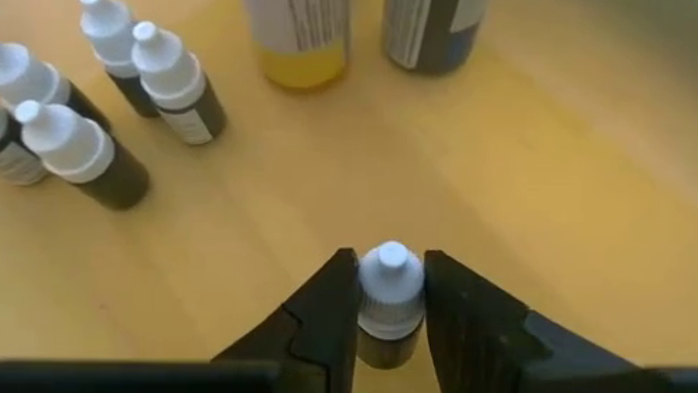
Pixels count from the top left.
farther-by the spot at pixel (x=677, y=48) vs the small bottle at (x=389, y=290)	8 centimeters
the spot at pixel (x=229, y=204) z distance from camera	16 centimeters
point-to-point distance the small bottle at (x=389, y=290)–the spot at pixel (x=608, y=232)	9 centimeters
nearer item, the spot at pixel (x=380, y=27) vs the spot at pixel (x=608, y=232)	the spot at pixel (x=608, y=232)
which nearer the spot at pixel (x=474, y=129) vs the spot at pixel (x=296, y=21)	the spot at pixel (x=296, y=21)
